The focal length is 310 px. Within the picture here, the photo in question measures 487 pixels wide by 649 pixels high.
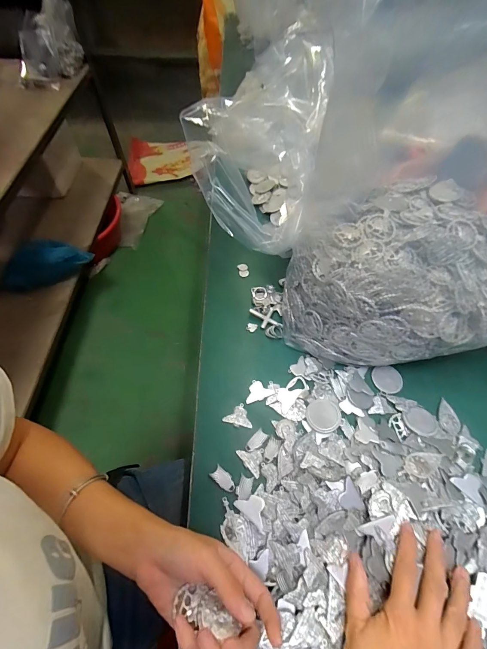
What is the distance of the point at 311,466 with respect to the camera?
1.108ft

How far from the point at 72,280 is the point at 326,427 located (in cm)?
102.5

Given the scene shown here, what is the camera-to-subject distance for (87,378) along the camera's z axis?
119.8 centimetres

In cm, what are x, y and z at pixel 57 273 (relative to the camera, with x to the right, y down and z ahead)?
(-63.5, -17.6, 106.0)

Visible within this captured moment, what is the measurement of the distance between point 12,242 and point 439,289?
48.77 inches

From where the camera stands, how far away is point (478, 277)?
1.140 feet

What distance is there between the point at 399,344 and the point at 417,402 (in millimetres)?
100

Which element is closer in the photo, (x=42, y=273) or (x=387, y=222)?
(x=387, y=222)

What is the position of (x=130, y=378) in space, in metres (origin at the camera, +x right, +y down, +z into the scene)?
(-0.456, 0.217, 1.249)

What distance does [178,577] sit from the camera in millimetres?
268

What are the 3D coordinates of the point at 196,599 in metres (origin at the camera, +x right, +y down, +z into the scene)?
(-0.041, 0.236, 0.266)

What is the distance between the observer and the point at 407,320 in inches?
12.30

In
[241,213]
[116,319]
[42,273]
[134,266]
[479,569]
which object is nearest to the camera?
[479,569]

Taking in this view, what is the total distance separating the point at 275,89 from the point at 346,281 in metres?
0.433

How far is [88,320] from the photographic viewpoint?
118.8 centimetres

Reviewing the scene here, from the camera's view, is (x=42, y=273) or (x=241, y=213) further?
(x=42, y=273)

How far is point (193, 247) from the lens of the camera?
53.66 inches

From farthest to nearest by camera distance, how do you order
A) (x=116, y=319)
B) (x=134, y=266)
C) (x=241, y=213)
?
(x=134, y=266), (x=116, y=319), (x=241, y=213)

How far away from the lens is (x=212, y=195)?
42.7cm

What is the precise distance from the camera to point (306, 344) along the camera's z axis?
16.04 inches

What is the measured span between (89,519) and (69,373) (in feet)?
3.330

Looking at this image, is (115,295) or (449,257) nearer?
(449,257)

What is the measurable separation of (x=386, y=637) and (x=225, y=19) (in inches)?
56.81
